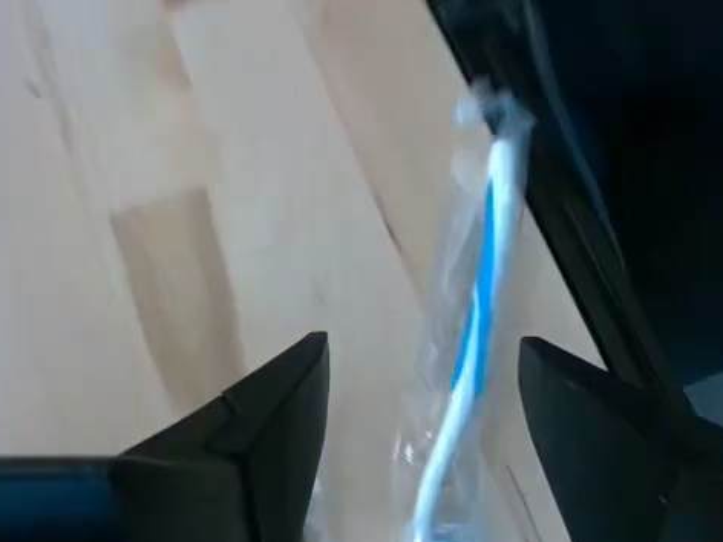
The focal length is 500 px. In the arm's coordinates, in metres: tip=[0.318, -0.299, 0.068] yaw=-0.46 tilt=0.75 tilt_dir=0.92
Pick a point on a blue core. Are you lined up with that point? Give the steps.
Blue core: at (477, 328)
Going straight down, the gripper lands at: (383, 401)
Offset right in the image: about 0.029 m
Offset up in the image: about 0.023 m
Image right, in the arm's axes = (cos(yaw), sin(yaw)) = (cos(-0.46), sin(-0.46)) = (0.896, -0.444)
Image up, in the arm's axes = (-sin(yaw), cos(yaw)) = (0.444, 0.896)
Move = offset right * image right + offset up * image up = 0.029 * (0.896, -0.444) + 0.023 * (0.444, 0.896) = (0.036, 0.008) m
New position = tip + move = (0.318, -0.299) + (0.036, 0.008) = (0.354, -0.291) m
Distance to move = sqrt(0.036^2 + 0.008^2) = 0.037 m
Lined up (within 0.02 m)? 0.037 >= 0.02, so no
